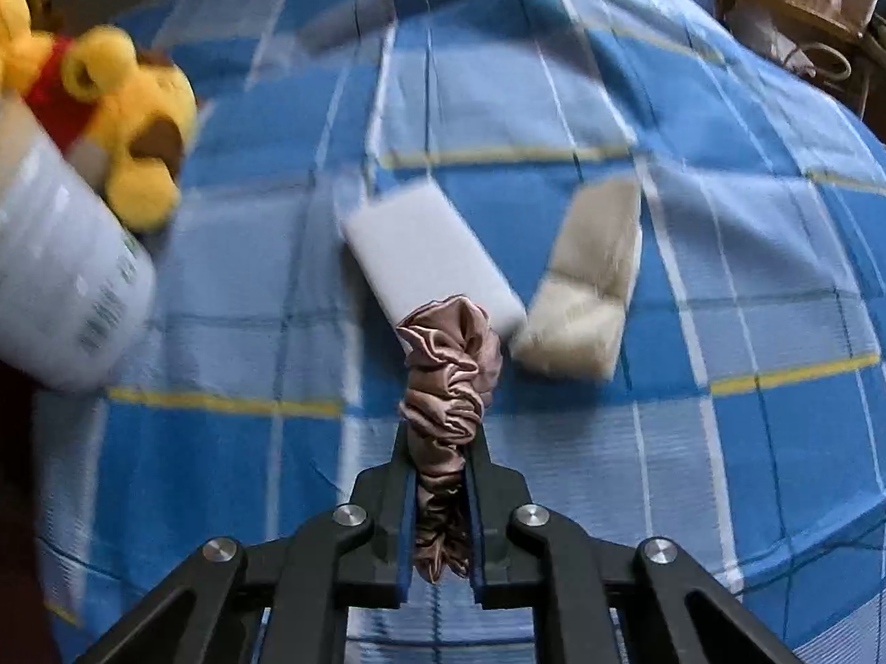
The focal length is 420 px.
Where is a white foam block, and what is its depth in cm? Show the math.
Position in the image: (412, 242)
Opposite edges: (383, 307), (478, 241)
Span in pixels = √((478 - 383)² + (307 - 241)²) = 116 px
True span ≈ 5.8 cm
Depth = focal length × true span / span in pixels = 420 × 5.8 / 116 = 21.0 cm
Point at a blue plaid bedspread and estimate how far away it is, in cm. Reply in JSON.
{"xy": [793, 418], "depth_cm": 16.4}
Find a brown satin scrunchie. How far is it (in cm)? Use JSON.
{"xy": [453, 360], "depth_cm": 10.4}
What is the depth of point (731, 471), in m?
0.159
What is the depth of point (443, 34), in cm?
32.8
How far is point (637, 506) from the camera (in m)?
0.160
